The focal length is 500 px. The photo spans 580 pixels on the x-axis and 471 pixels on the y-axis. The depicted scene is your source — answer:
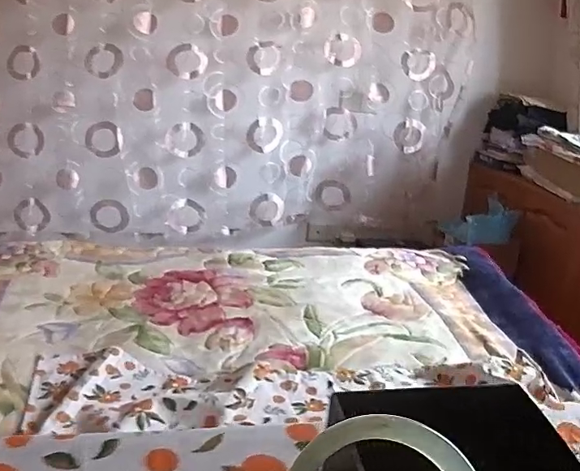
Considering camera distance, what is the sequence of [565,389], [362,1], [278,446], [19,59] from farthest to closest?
1. [362,1]
2. [19,59]
3. [565,389]
4. [278,446]

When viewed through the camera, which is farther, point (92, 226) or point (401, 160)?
point (401, 160)

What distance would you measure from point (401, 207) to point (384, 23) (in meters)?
0.83

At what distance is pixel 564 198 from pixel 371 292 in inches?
38.78

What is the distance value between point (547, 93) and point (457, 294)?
1512 mm

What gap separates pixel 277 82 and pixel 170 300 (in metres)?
1.20

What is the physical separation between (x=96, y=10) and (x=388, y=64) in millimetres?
1182

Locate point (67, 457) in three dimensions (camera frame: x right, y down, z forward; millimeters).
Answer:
(-142, 132, 268)

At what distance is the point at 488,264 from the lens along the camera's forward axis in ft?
4.58

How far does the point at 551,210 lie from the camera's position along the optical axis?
1.73 m

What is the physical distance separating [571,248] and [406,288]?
0.82m

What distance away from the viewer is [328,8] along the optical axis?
1909mm

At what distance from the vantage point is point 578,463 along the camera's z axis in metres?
0.21

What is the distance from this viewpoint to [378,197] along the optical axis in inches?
86.03

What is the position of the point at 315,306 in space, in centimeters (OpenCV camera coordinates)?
(5.6, 15.7, 110.3)

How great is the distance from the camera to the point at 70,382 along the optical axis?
29.60 inches

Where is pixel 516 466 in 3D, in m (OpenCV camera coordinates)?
(0.144, 0.136, 0.263)

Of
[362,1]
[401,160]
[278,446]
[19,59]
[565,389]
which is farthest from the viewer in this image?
[401,160]

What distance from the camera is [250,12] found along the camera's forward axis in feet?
6.11

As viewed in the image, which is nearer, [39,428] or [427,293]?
[39,428]

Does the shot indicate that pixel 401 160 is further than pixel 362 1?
Yes

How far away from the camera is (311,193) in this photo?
215.5cm

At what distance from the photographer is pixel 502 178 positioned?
79.71 inches
